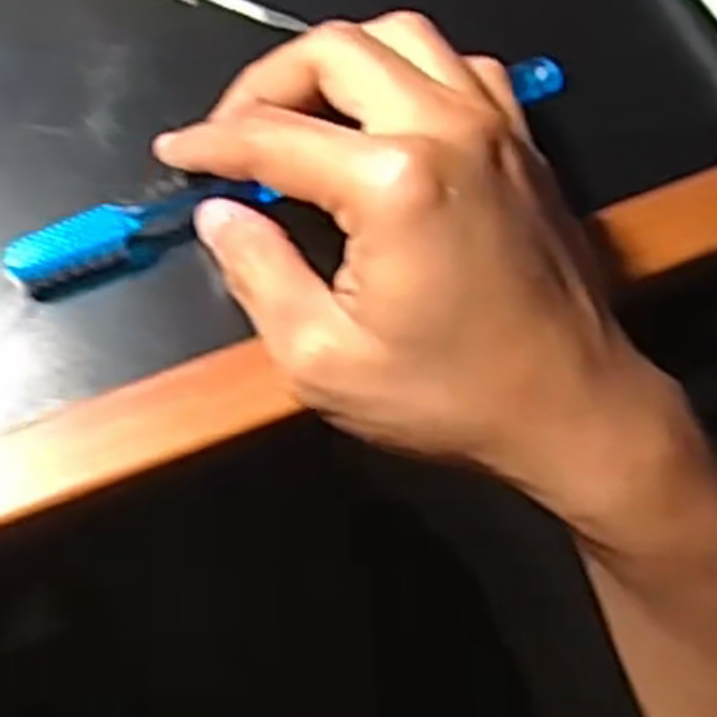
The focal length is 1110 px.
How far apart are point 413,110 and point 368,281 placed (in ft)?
0.165

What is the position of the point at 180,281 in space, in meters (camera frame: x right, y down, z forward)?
(-0.055, -0.024, 0.342)

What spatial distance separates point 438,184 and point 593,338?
0.191ft

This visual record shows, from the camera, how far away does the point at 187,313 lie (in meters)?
0.346

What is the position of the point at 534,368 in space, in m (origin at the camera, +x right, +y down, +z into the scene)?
(0.043, 0.001, 0.288)

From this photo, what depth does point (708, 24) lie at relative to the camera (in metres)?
0.388

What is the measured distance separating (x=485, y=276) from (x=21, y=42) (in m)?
0.181

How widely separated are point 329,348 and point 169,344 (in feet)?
0.235

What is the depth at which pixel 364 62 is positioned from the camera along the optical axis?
302 millimetres

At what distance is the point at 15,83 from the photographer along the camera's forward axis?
350 millimetres

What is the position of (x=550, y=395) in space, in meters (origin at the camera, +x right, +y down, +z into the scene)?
(0.046, 0.008, 0.289)

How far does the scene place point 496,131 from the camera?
29.0 centimetres

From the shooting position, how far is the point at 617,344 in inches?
11.95

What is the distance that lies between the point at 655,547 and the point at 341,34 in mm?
158

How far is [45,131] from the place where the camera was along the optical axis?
1.138ft

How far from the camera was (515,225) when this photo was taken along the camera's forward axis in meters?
0.288

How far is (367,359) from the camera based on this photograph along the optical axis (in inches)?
11.50
